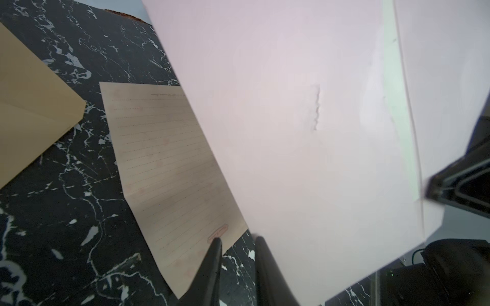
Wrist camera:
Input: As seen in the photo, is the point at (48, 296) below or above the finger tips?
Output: below
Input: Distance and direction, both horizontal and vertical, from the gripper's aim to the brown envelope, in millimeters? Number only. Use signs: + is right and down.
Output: (-201, -46)
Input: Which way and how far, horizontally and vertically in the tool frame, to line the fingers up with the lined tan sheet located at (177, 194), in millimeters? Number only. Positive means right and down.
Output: (-74, 50)
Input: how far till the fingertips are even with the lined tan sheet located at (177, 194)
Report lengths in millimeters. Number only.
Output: 97
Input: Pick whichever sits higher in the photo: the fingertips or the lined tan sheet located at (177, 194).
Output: the lined tan sheet located at (177, 194)
